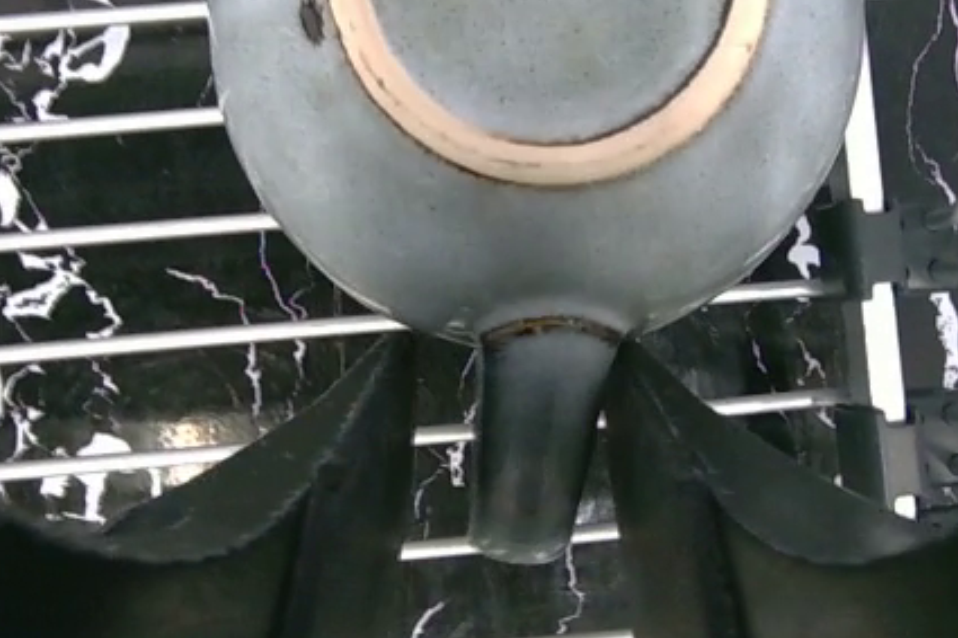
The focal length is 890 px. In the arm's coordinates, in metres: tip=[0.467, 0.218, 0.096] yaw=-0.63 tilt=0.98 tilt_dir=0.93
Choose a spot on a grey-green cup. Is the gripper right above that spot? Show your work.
Grey-green cup: pixel (533, 10)
Where the gripper would land: (507, 359)
Offset right in the picture ≈ 0.003 m
Offset up in the picture ≈ 0.043 m
Picture right, in the arm's axes = (cos(yaw), sin(yaw)) = (cos(-0.63), sin(-0.63)) = (0.808, -0.589)
Picture up, in the arm's axes = (-sin(yaw), cos(yaw)) = (0.589, 0.808)
Move = offset right × picture right + offset up × picture up = 0.003 × (0.808, -0.589) + 0.043 × (0.589, 0.808) = (0.028, 0.033) m
Goal = tip + move = (0.467, 0.218) + (0.028, 0.033) = (0.495, 0.251) m
Length of the move = √(0.028² + 0.033²) = 0.043 m
Lined up (within 0.02 m)? 0.043 ≥ 0.02, so no
